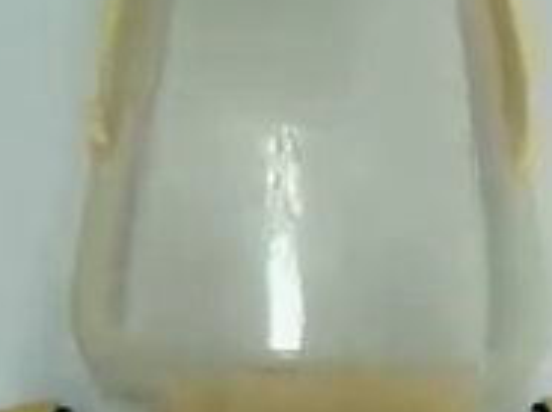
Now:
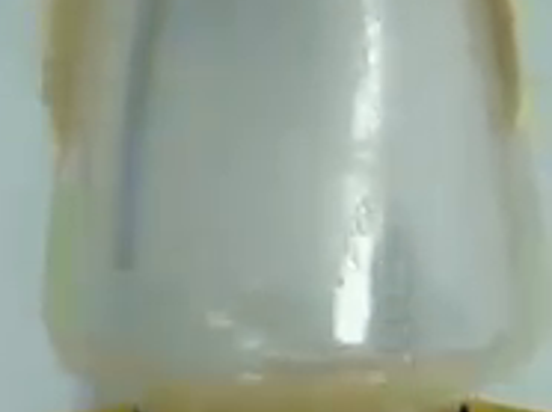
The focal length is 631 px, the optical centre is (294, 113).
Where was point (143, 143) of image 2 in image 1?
out of view
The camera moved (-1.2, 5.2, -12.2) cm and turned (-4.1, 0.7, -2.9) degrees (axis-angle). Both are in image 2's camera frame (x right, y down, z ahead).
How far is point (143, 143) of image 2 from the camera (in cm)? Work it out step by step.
Match in image 1: out of view, so can't triangulate
Estimated depth ≈ 19.4 cm
